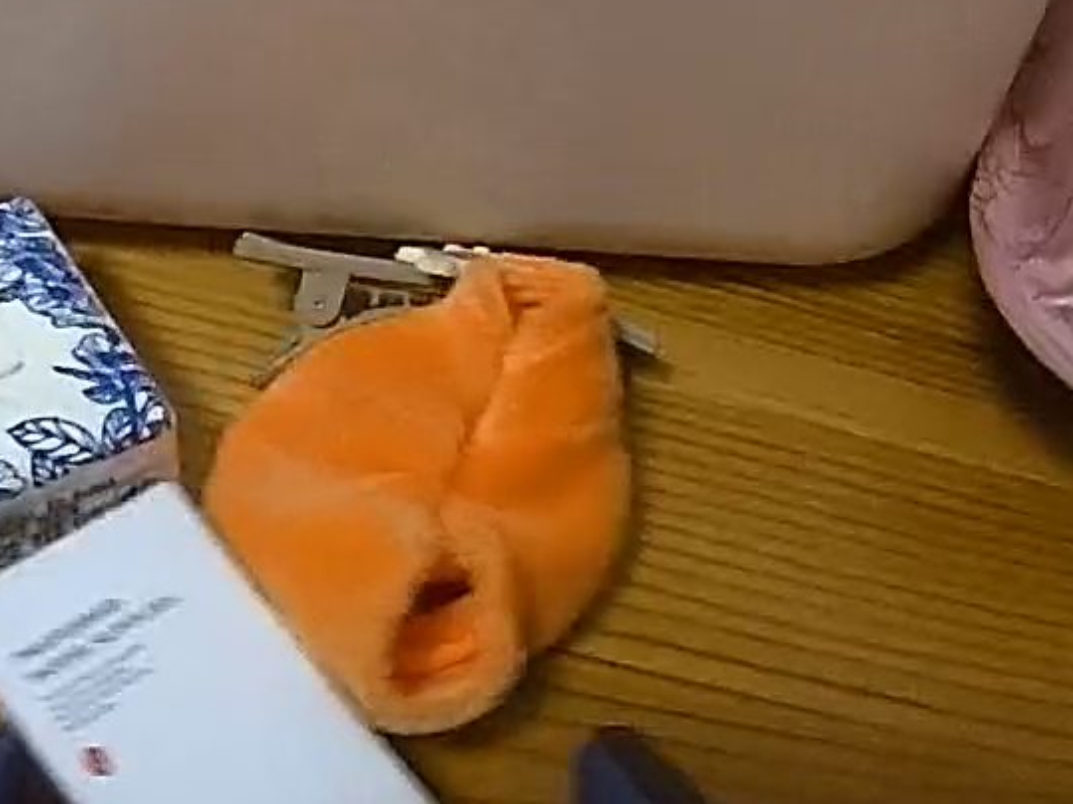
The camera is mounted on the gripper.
Estimate the width of the orange pouch: is it below 8 centimetres?
Answer:
yep
Moving the white box at <215, 775> toward the orange pouch: is that a move to the left or to the right in this view?
Answer:
right
in the photo, does the white box at <215, 775> have to go down or up to get to the orange pouch?
Answer:
up
